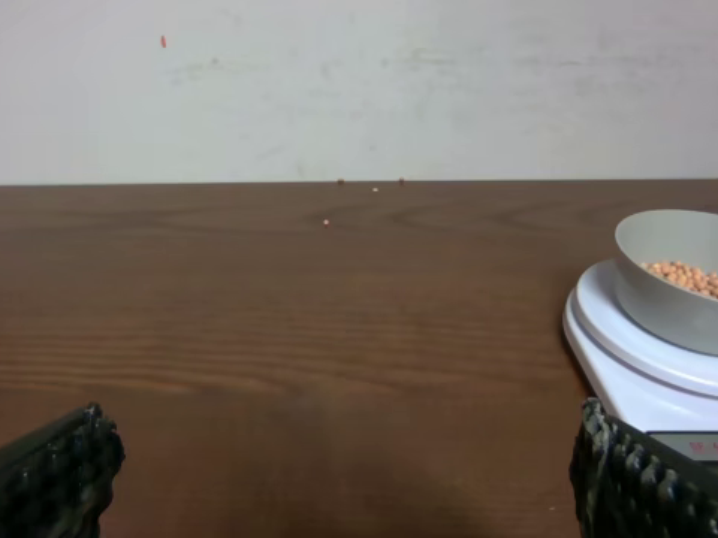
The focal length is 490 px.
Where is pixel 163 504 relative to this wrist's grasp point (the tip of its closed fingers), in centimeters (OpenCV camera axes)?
(-10.0, 9.0, 15.7)

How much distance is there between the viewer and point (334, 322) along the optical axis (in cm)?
38.1

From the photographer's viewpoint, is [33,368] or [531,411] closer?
[531,411]

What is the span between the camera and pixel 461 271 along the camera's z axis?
0.442m

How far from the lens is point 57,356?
0.346 m

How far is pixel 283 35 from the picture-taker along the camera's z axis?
1.711 ft

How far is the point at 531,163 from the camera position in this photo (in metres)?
0.604

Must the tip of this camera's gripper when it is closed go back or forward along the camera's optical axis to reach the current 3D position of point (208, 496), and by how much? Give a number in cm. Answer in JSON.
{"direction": "forward", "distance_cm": 16.1}

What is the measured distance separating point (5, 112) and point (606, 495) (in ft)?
2.299

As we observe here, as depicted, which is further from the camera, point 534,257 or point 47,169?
point 47,169

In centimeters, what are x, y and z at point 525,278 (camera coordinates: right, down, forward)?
(14.7, 0.8, 43.0)

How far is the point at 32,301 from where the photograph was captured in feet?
1.319

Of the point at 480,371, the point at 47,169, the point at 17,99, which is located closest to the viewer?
the point at 480,371

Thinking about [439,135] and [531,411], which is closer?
[531,411]

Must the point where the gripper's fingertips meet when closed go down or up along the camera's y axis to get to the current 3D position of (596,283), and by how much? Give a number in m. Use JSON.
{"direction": "up", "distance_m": 0.024}

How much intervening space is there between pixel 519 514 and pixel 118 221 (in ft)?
1.559

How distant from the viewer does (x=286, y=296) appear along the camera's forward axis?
1.340ft

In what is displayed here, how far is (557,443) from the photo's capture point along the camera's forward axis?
0.939 ft

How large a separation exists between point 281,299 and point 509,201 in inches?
12.01

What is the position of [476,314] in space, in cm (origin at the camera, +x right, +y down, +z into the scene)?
(9.3, 3.6, 38.8)

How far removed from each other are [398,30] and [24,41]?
410mm

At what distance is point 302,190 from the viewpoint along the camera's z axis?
1.939 feet

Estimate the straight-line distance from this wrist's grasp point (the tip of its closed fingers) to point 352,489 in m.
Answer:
0.186

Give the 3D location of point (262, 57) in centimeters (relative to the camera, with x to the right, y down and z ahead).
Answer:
(-10.7, -23.4, 53.3)

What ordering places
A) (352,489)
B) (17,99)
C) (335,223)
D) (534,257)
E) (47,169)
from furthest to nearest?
(47,169)
(17,99)
(335,223)
(534,257)
(352,489)

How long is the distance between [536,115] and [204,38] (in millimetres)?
386

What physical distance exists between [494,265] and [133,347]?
312 mm
